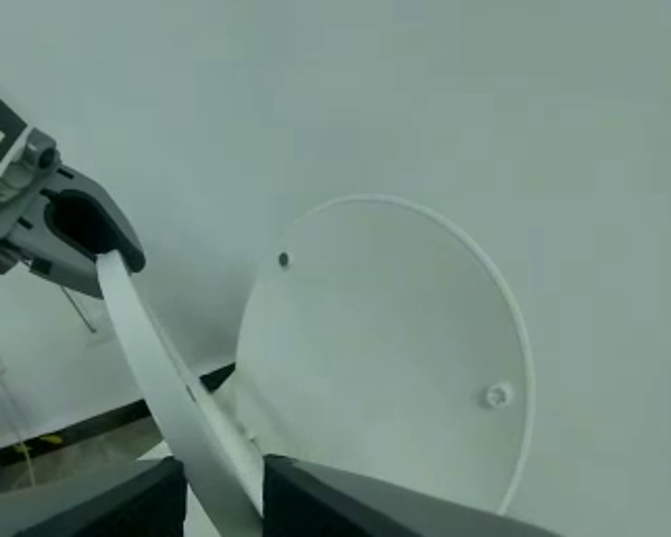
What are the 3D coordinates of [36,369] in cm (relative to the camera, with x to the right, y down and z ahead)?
(-80.2, 27.7, 58.0)

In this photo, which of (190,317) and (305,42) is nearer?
(305,42)

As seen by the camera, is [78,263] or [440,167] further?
[440,167]

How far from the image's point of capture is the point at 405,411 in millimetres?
264

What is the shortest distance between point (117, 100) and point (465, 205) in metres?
0.762

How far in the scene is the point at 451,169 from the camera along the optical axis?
52.2 cm

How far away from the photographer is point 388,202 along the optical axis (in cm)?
26.5

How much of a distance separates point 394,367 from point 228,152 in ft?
2.528

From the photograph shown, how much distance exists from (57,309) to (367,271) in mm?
799

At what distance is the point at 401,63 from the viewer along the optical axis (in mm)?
527

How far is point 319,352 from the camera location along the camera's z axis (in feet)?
1.112

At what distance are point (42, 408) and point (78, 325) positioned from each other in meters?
0.320

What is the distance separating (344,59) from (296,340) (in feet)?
1.854

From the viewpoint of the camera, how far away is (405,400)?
0.265m

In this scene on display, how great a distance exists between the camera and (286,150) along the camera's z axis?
2.697ft

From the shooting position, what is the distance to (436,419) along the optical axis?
0.242m

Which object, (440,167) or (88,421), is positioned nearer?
(440,167)

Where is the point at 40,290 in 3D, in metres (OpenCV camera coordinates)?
(-0.719, 0.042, 0.556)

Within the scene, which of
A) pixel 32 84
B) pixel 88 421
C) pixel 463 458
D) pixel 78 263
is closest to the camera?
pixel 78 263

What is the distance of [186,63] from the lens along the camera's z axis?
67.3 centimetres

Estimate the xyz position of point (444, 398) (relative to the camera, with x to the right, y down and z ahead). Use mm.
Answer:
(87, 96, 238)

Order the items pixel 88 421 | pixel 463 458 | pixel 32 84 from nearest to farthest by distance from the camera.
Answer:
pixel 463 458, pixel 32 84, pixel 88 421

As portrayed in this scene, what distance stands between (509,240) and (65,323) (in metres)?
0.986
